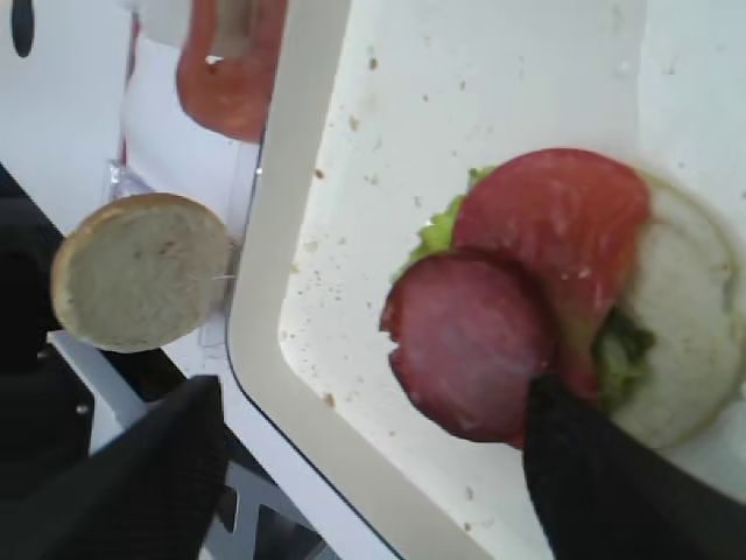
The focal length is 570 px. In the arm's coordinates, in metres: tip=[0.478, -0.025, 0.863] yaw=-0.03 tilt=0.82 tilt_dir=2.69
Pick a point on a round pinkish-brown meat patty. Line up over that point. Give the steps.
Round pinkish-brown meat patty: at (469, 343)
Going straight down, the gripper lands at: (502, 374)
Offset right in the picture ≈ -0.010 m
Offset up in the picture ≈ 0.008 m
Picture right, in the arm's axes = (cos(yaw), sin(yaw)) = (cos(-0.03), sin(-0.03)) = (1.000, -0.030)
Picture up, in the arm's axes = (-sin(yaw), cos(yaw)) = (0.030, 1.000)
Move = offset right × picture right + offset up × picture up = -0.010 × (1.000, -0.030) + 0.008 × (0.030, 1.000) = (-0.010, 0.008) m
Goal = tip + move = (0.478, -0.025) + (-0.010, 0.008) = (0.468, -0.017) m
Length of the move = √((-0.010)² + 0.008²) = 0.013 m
Lined up before the move (within 0.02 m)? 0.013 < 0.02, so yes
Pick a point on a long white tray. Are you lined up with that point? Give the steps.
Long white tray: at (281, 293)
Going straight down, the gripper lands at: (502, 374)
Offset right in the picture ≈ -0.142 m
Offset up in the picture ≈ 0.006 m
Picture right, in the arm's axes = (cos(yaw), sin(yaw)) = (cos(-0.03), sin(-0.03)) = (1.000, -0.030)
Picture up, in the arm's axes = (-sin(yaw), cos(yaw)) = (0.030, 1.000)
Move = offset right × picture right + offset up × picture up = -0.142 × (1.000, -0.030) + 0.006 × (0.030, 1.000) = (-0.142, 0.010) m
Goal = tip + move = (0.478, -0.025) + (-0.142, 0.010) = (0.336, -0.015) m
Length of the move = √((-0.142)² + 0.010²) = 0.142 m
Lined up (within 0.02 m)? 0.142 ≥ 0.02, so no
